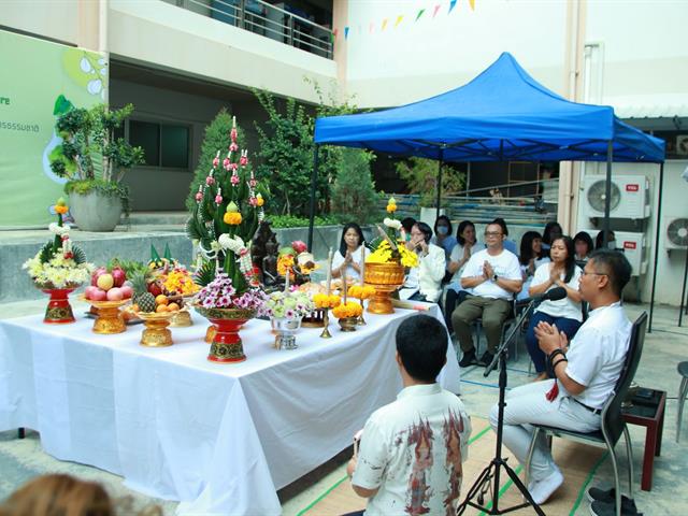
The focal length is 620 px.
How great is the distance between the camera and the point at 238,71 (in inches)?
462

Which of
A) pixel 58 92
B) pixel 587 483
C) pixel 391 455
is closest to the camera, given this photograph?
pixel 391 455

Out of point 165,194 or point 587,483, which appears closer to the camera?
point 587,483

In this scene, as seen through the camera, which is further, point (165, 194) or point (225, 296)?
point (165, 194)

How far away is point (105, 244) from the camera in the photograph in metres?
7.71

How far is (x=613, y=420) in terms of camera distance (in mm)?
2955

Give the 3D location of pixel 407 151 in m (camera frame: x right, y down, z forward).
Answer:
(0.81, -1.36, 7.88)

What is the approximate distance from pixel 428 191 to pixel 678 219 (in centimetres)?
497

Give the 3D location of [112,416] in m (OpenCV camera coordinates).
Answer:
(-1.16, 0.80, 3.12)

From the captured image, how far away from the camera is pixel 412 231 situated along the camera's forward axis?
21.2 feet

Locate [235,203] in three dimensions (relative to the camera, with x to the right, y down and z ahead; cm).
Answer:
(-57, -29, 326)

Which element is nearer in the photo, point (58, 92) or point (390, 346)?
point (390, 346)

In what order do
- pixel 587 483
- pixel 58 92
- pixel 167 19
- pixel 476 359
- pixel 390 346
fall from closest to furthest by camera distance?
pixel 587 483 < pixel 390 346 < pixel 476 359 < pixel 58 92 < pixel 167 19

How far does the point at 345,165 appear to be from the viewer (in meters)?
12.4

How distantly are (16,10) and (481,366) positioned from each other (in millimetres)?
7652

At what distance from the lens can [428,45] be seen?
12.4m

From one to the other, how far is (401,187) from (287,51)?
5.44m

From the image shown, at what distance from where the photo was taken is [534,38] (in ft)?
36.5

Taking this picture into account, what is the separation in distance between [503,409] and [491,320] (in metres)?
2.70

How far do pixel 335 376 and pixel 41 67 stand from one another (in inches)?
286

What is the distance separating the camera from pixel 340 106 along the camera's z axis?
1331 centimetres

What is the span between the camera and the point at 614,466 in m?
2.88

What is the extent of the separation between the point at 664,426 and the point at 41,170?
26.4 ft
